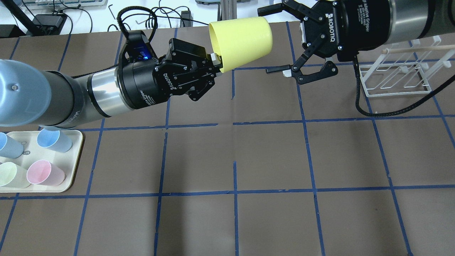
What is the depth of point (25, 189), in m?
0.821
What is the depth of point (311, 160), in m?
0.816
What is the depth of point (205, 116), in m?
0.905
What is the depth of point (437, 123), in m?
0.844
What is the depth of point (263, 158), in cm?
82.8
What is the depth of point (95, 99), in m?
0.385
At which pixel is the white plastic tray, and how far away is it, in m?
(32, 151), 0.877 m
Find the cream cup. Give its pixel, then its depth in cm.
(11, 175), 78.9 cm
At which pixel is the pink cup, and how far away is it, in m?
(41, 172), 0.806 m
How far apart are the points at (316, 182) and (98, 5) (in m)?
1.350
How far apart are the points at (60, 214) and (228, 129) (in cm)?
59.9
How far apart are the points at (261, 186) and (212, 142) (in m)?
0.223
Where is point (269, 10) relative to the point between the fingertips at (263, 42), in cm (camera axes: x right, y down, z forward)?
0.8, -4.4, -1.5
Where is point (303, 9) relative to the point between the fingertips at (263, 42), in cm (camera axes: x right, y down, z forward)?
5.4, -3.7, -3.2
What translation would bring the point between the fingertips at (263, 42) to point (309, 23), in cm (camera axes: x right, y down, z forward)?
6.6, -1.9, -2.6
